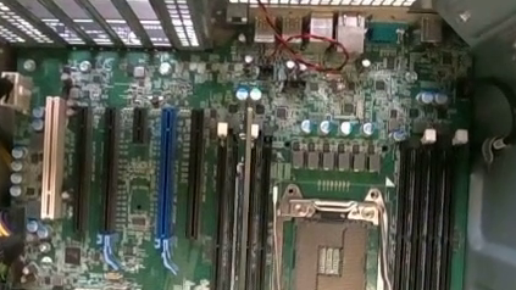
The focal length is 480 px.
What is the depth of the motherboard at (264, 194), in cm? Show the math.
Real span ≈ 31.7 cm
Edges: (10, 182), (465, 205)
Span in pixels = √((465 − 10)² + (205 − 182)²) = 456 px
Distance from the camera = focal length × real span ÷ span in pixels = 480 × 31.7 ÷ 456 = 33.4 cm
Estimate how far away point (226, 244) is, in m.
0.34
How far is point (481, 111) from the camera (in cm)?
31.3
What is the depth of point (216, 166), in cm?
33.9
